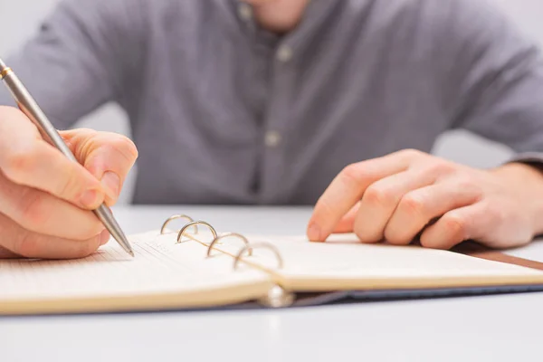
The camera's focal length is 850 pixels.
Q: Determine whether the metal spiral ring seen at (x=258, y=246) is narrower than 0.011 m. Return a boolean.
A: False
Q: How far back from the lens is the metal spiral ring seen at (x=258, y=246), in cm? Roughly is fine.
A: About 48 cm
